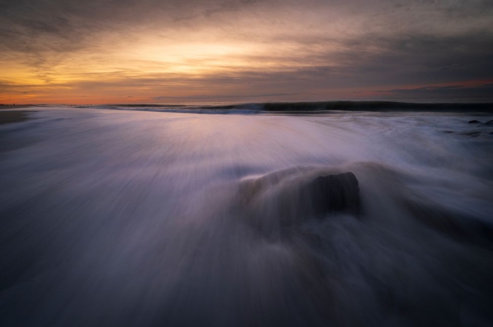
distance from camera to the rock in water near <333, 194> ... 2.67 meters
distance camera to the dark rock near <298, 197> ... 2.63 meters
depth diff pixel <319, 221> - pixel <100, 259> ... 0.44 meters
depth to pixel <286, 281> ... 1.92 meters
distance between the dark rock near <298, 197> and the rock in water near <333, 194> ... 0.34 meters
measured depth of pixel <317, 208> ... 2.57 meters
